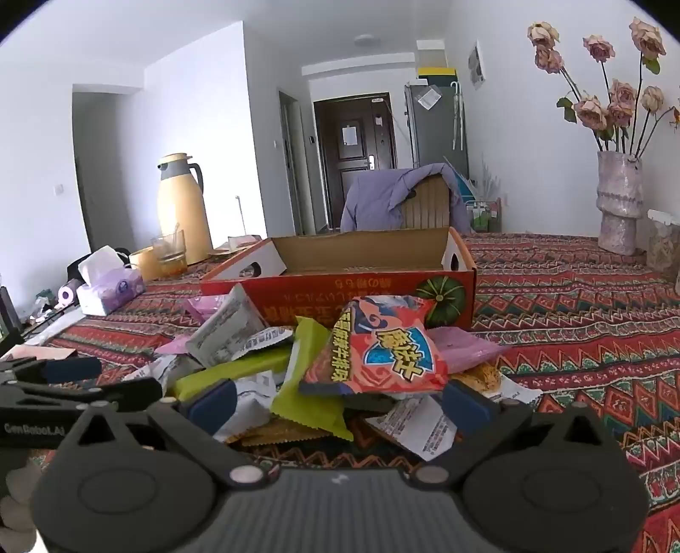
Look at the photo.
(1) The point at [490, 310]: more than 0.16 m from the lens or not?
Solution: yes
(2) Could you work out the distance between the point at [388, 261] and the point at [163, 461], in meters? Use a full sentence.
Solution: The distance from the point at [388, 261] to the point at [163, 461] is 0.517 m.
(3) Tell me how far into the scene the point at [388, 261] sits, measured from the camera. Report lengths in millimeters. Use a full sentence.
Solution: In camera coordinates, the point at [388, 261] has a depth of 543 mm.
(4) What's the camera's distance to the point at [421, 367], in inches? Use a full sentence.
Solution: The distance between the lens and the point at [421, 367] is 7.9 in.
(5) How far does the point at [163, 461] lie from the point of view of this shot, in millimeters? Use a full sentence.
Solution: The camera is separated from the point at [163, 461] by 53 mm.
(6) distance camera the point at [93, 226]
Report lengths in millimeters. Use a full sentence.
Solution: In camera coordinates, the point at [93, 226] has a depth of 3257 mm.
